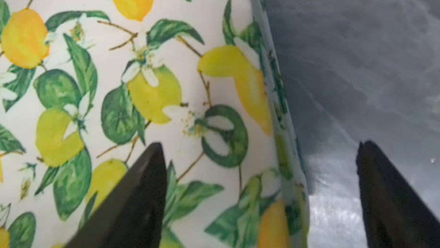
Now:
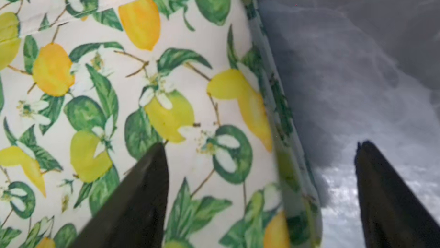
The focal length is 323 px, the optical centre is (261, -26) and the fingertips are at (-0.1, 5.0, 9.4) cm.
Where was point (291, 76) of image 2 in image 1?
[314, 23]
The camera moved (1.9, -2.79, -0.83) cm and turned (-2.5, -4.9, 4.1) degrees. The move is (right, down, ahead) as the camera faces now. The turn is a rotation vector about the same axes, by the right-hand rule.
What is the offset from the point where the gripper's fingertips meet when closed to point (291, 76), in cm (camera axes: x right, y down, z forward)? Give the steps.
Same point in image 1: (314, 23)
Lens distortion: small
Corrected for the turn = (314, 23) rotated by (2.5, 4.9, -4.1) degrees = (345, 4)
Shift in y = 4 - 76 = -72 px
Pixels from centre = 4 - (-26) = 30 px
Depth = (focal length * move down - pixels from centre * move ahead) / shift = (323 * (-2.79) - 30 * (-0.83)) / (-72) = (-901.17 - (-24.9)) / (-72) = -876.27 / (-72) = 12.2 cm
Right of the camera ~ 1.1 cm
Down from the camera ~ 3.6 cm
Offset = (right, down, depth) - fingertips = (1.1, 3.6, 12.2) - (-0.1, 5.0, 9.4) = (1.2, -1.4, 2.8) cm
Would the fingertips close on that exact spot? no
